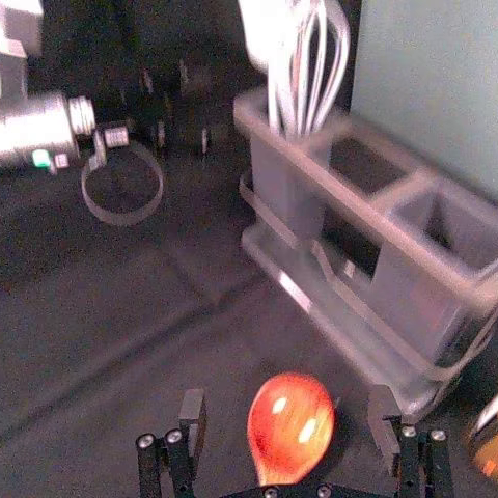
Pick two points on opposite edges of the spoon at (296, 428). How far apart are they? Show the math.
Real size ~ 6.3 cm
Edge pixels: (247, 428), (335, 428)
Size in pixels = 335 - 247 = 88 px
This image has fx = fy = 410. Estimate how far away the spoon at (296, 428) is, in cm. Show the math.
Distance = focal length * real size / size in pixels = 410 * 6.3 / 88 = 29.4 cm
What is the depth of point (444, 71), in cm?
76.9
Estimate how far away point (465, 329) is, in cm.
25.2
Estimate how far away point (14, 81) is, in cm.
32.3
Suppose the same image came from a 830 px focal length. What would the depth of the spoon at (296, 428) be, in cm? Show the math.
Distance = focal length * real size / size in pixels = 830 * 6.3 / 88 = 59.4 cm
